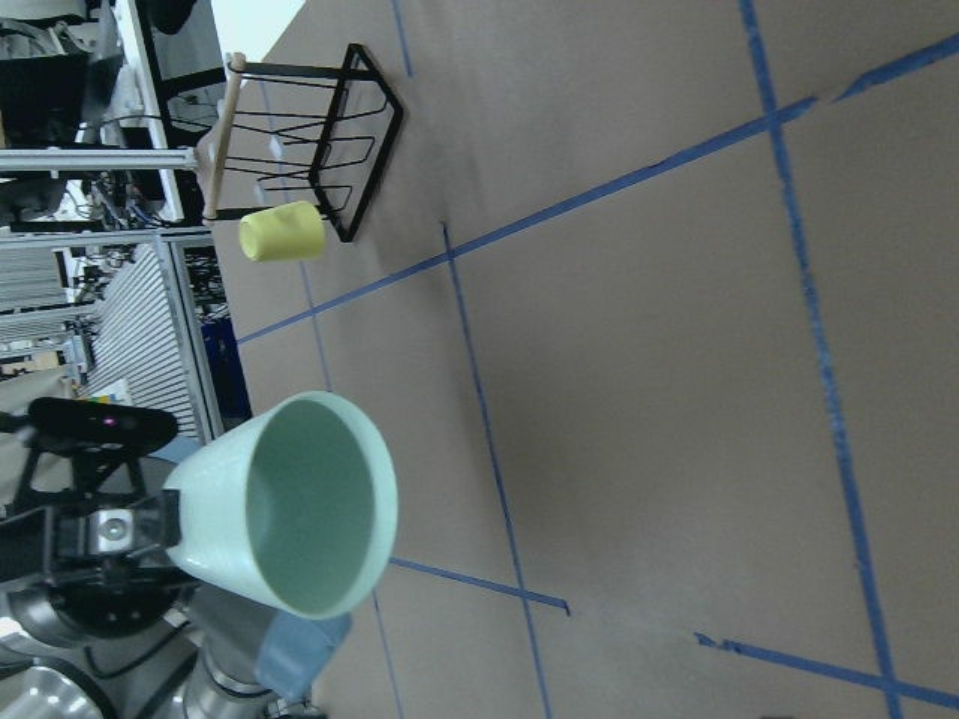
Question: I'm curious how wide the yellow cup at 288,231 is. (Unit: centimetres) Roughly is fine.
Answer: ~7 cm.

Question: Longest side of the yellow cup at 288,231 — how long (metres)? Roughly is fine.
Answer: ~0.10 m.

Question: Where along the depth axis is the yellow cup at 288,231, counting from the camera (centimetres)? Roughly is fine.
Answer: ~85 cm.

